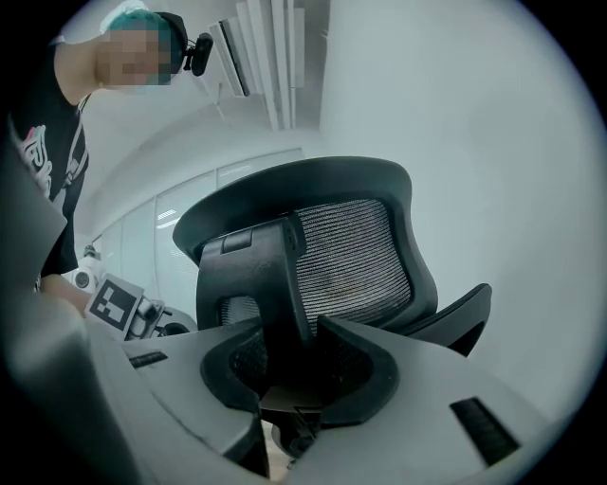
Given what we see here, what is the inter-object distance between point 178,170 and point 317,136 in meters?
1.955

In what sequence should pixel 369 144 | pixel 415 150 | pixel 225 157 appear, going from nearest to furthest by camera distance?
pixel 415 150 < pixel 369 144 < pixel 225 157

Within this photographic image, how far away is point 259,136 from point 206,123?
3.526 feet

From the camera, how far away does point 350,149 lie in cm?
97.8

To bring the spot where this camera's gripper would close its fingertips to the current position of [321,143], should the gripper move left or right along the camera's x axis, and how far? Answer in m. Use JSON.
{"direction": "right", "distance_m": 0.208}

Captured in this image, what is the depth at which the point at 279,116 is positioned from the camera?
1414 mm

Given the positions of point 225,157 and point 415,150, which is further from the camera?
point 225,157

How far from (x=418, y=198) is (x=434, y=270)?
1.022 feet

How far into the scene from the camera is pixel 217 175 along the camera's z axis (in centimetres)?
150.2

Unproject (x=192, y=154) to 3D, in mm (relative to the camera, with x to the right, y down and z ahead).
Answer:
(-1595, -1228, 1537)

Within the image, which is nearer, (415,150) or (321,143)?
(415,150)

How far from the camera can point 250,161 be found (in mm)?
1526

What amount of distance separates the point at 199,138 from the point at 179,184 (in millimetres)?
769

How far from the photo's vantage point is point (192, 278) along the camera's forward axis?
1342 mm

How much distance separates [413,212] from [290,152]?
1.508m

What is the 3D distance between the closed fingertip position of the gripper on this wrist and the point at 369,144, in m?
0.977

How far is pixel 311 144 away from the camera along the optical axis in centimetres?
155.2

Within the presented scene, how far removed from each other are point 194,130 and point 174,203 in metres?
1.265

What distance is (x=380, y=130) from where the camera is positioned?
58.5cm

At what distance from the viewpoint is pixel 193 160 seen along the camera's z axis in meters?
1.525

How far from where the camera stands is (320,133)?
61.95 inches

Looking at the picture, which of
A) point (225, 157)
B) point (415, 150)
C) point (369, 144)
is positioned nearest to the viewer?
point (415, 150)

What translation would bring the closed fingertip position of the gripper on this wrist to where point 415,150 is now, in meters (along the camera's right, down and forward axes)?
(0.452, -0.419, 0.324)

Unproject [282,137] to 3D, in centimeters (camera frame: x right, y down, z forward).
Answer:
(-28.2, -130.3, 156.2)

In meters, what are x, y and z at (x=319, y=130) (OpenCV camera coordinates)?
(0.188, -1.443, 1.582)

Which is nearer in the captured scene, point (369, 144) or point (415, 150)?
point (415, 150)
